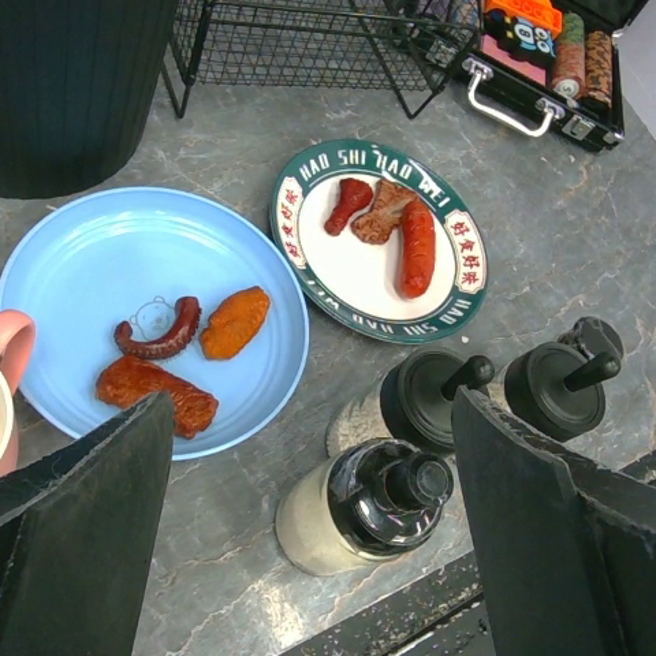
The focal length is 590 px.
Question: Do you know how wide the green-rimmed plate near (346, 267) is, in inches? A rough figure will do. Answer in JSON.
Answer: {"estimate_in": 8}

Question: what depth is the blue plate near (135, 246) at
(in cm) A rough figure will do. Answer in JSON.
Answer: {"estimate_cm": 42}

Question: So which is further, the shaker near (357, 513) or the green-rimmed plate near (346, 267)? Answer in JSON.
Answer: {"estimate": "green-rimmed plate"}

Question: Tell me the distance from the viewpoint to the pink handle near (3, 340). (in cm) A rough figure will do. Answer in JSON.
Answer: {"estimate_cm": 28}

